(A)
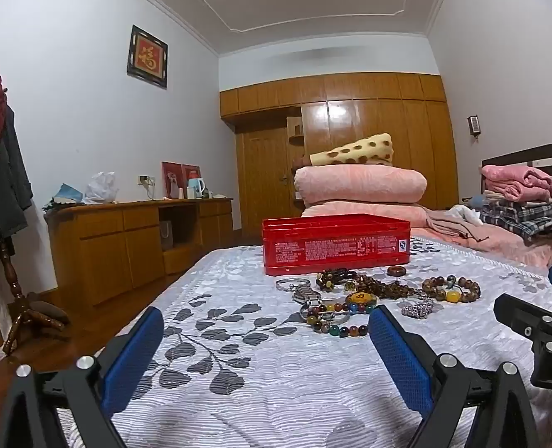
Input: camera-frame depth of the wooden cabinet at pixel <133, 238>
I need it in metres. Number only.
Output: 1.60
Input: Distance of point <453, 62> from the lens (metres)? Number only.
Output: 2.34
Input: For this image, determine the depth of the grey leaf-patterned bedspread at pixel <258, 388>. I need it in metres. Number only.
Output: 0.13
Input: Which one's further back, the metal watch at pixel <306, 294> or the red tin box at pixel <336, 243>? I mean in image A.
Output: red tin box
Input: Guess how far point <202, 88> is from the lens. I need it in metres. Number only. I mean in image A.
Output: 3.31
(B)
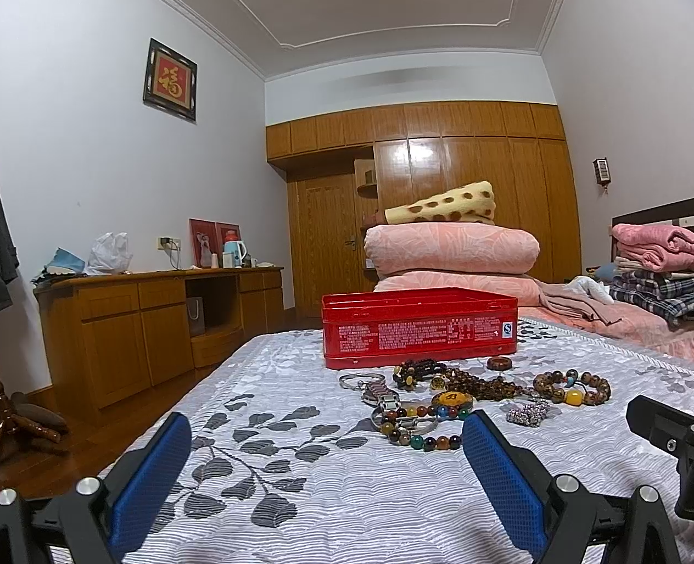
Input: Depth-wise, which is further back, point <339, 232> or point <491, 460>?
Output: point <339, 232>
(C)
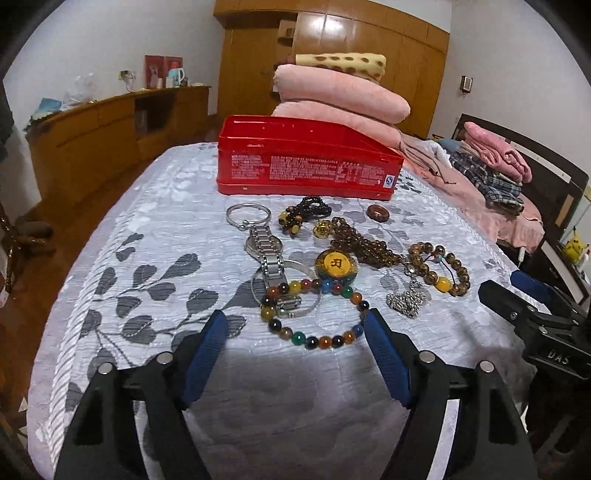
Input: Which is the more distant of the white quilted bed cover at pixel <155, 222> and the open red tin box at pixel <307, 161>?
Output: open red tin box
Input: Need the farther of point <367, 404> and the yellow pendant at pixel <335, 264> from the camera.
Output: yellow pendant at pixel <335, 264>
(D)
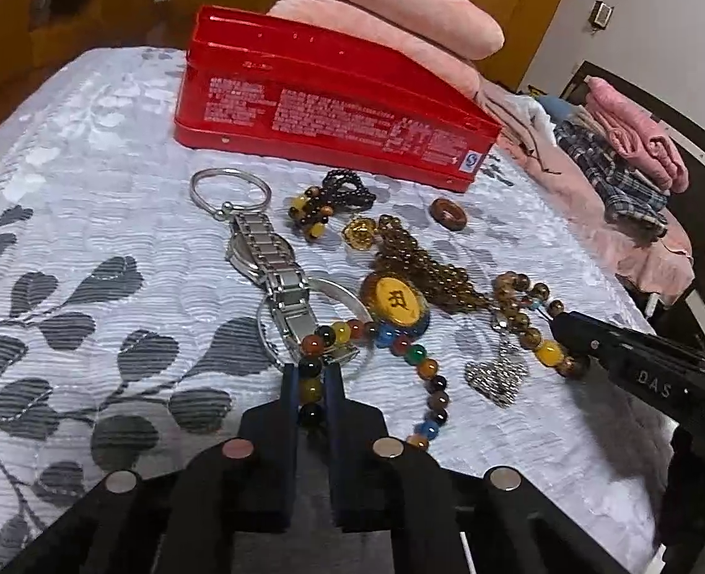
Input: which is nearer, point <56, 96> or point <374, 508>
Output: point <374, 508>
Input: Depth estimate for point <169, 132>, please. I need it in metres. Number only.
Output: 0.22
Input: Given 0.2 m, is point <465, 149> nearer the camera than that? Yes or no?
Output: no
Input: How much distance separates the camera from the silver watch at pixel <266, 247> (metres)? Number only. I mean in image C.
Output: 0.18
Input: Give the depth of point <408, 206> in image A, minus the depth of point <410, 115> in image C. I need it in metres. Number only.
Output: -1.58
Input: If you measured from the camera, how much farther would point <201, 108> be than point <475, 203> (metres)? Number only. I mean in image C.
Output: 1.32
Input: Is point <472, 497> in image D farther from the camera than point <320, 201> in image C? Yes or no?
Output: no
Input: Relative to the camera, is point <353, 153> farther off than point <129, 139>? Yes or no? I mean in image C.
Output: no
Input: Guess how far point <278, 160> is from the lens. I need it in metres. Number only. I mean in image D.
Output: 0.24
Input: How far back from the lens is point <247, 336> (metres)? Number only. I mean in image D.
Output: 0.14
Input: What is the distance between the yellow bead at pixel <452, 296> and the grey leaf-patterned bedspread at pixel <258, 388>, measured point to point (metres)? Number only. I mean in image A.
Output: 0.22
